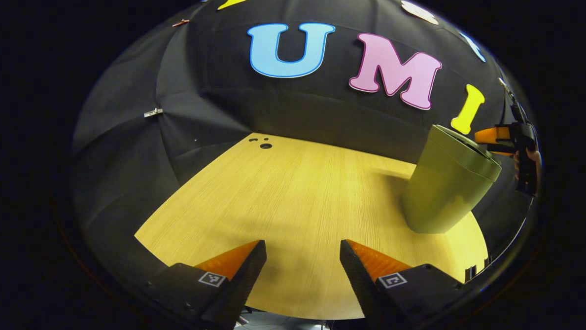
Looking at this photo, what's the depth of the desktop at (301, 199) (cm)? Answer in JSON. Answer: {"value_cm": 42}
What is the Euclidean distance between the surface at (423, 192) and the desktop at (301, 199) (cm)? Answer in JSON. Answer: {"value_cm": 34}
Determine whether the surface at (423, 192) is positioned at a distance of less than 50 cm from the camera. Answer in JSON. Answer: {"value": true}
